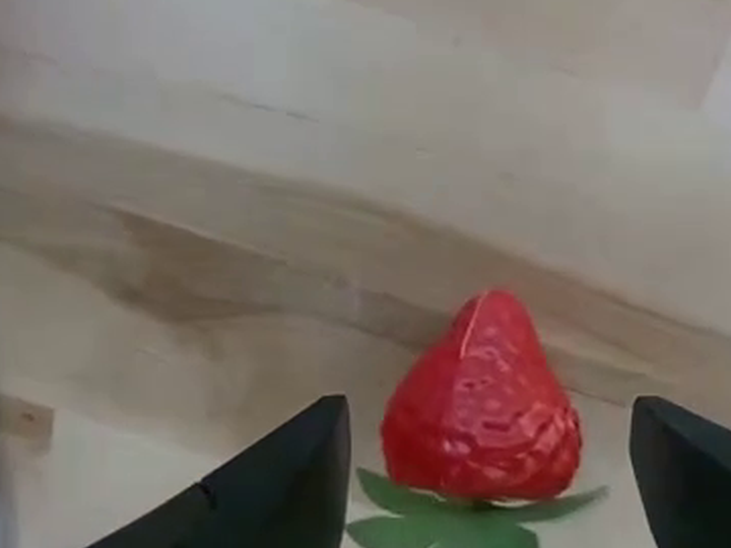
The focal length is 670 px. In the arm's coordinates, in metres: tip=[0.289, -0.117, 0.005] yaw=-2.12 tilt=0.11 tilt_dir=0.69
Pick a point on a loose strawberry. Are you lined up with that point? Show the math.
Loose strawberry: at (482, 406)
Going straight down, the gripper lands at: (510, 425)
Offset right in the image ≈ -0.005 m
Offset up in the image ≈ 0.008 m
Image right, in the arm's axes = (cos(yaw), sin(yaw)) = (cos(-2.12), sin(-2.12)) = (-0.522, -0.853)
Image up, in the arm's axes = (-sin(yaw), cos(yaw)) = (0.853, -0.522)
Move = offset right * image right + offset up * image up = -0.005 * (-0.522, -0.853) + 0.008 * (0.853, -0.522) = (0.009, 0.000) m
Target = tip + move = (0.289, -0.117) + (0.009, 0.000) = (0.298, -0.117) m
Distance to move = sqrt(0.009^2 + 0.000^2) = 0.009 m
Lined up (within 0.02 m)? 0.009 < 0.02, so yes
